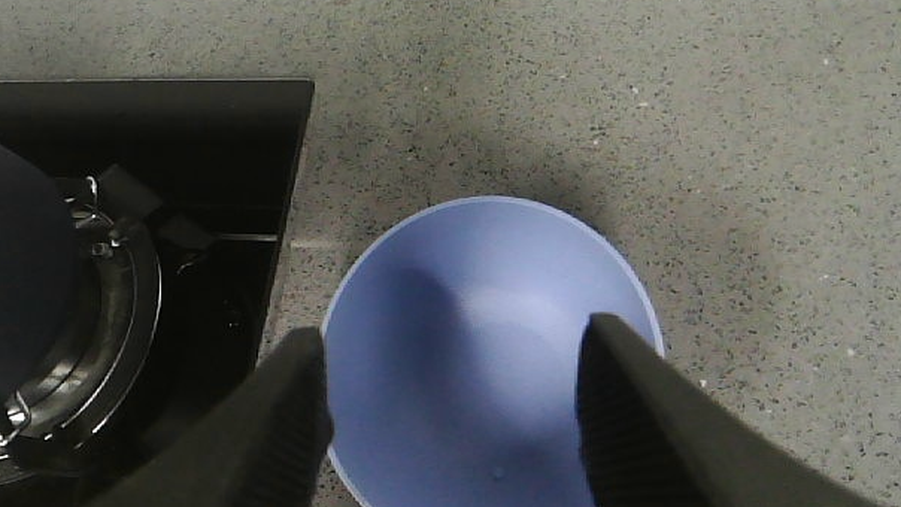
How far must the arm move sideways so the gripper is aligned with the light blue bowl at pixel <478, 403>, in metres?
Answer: right: 0.014
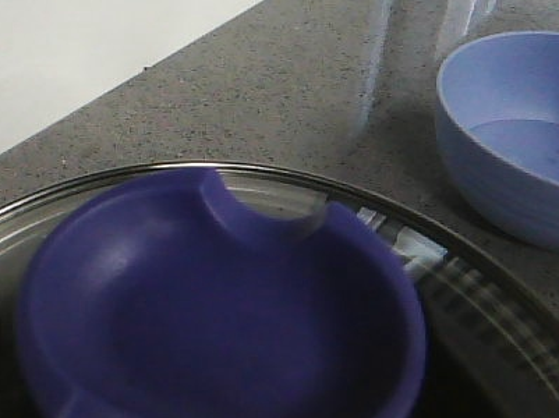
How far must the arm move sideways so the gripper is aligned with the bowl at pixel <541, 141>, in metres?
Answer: right: 0.212
